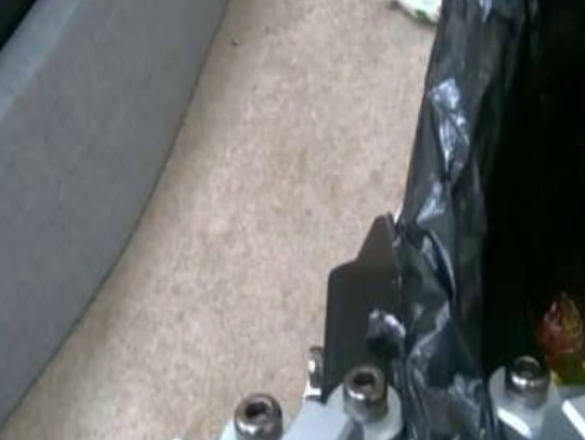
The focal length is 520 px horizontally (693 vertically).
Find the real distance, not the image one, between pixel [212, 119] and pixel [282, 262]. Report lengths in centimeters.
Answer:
20.9 cm
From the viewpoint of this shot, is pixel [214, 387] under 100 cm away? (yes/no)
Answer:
yes
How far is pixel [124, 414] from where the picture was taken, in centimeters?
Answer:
50.4 cm
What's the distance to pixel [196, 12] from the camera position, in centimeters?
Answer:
69.9 cm
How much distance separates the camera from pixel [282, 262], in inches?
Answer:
20.7 in
